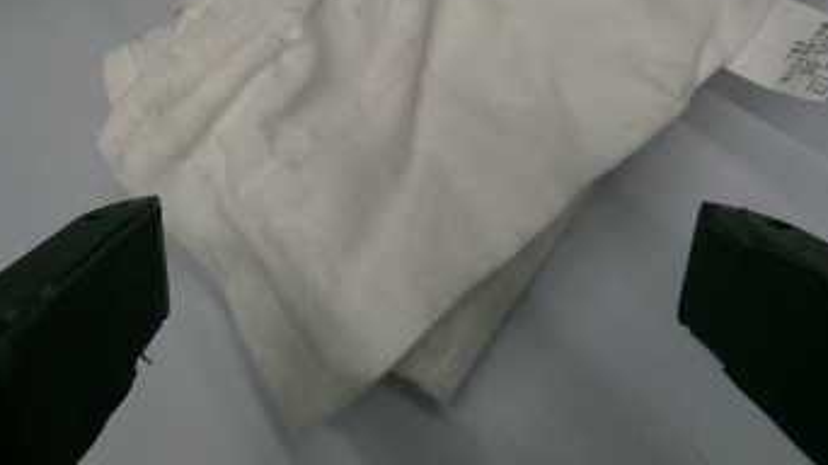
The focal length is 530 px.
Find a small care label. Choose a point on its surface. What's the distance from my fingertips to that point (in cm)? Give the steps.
Where the fingertips would meet: at (411, 204), depth ≈ 11.2 cm
Small care label: at (807, 49), depth ≈ 12.4 cm
Forward = object depth - fingertip depth = 12.4 - 11.2 = 1.2 cm
Right of the fingertips ≈ 9.5 cm
Down from the fingertips ≈ -3.6 cm
Total distance = √(forward² + right² + down²) = √(1.2² + 9.5² + (-3.6)²) = 10.2 cm
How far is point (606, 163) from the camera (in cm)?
11.8
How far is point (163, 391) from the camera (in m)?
0.130
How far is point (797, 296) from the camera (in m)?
0.066
